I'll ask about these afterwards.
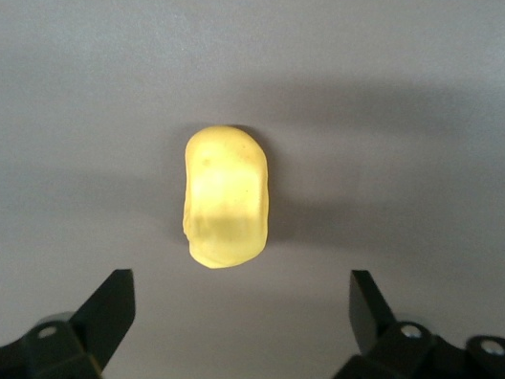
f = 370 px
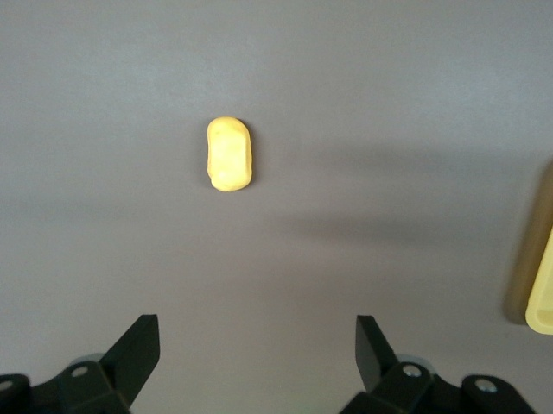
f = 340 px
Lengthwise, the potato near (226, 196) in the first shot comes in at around 8.3 centimeters.
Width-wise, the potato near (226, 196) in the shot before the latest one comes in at 4.8 centimeters.
